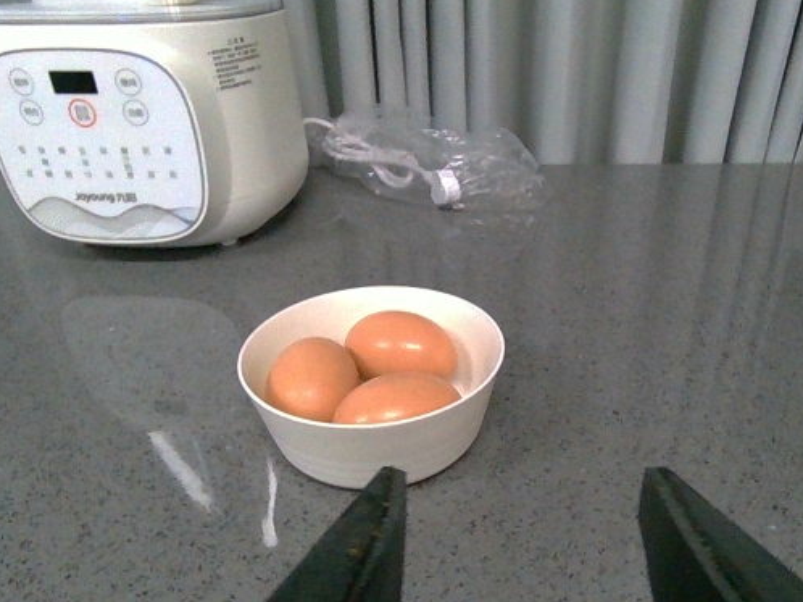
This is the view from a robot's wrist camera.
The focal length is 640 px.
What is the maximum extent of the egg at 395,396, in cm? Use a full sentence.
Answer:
The maximum extent of the egg at 395,396 is roughly 4.9 cm.
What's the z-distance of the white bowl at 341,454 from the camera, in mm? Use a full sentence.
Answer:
In this image, the depth of the white bowl at 341,454 is roughly 256 mm.
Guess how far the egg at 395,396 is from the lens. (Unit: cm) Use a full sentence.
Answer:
Looking through the camera, the egg at 395,396 is about 26.4 cm away.
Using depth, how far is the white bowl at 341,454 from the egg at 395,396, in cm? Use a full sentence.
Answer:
Taking depth into account, the white bowl at 341,454 and the egg at 395,396 are 3.2 cm apart.
